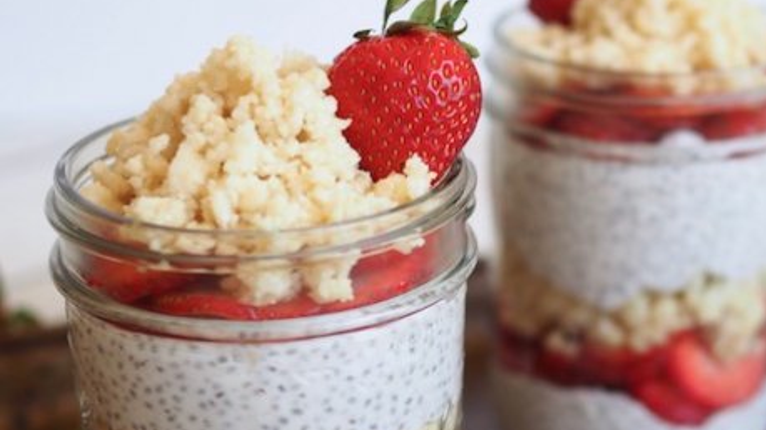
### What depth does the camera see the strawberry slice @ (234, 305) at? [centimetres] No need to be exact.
40 cm

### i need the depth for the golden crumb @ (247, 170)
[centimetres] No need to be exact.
39 cm

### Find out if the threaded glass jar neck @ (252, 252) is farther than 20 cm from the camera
yes

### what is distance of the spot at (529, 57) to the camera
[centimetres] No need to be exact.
51 cm

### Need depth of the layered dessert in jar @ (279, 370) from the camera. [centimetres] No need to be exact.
40 cm

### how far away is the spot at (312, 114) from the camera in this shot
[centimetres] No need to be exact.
40 cm

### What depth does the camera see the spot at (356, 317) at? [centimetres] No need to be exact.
40 cm

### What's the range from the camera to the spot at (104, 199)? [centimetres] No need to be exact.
41 cm

